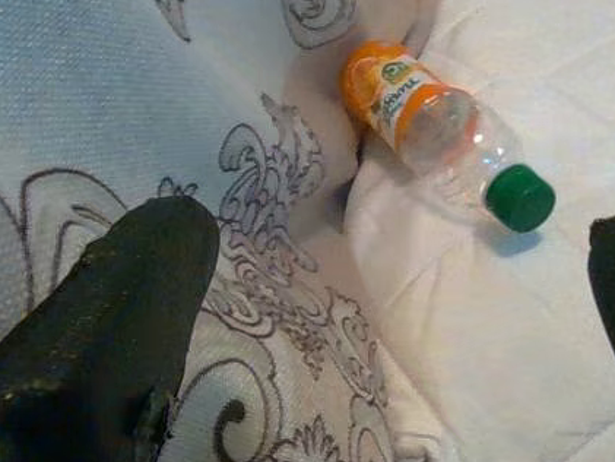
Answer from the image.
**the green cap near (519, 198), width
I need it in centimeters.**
3.2 cm.

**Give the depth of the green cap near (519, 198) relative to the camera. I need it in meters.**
0.286 m.

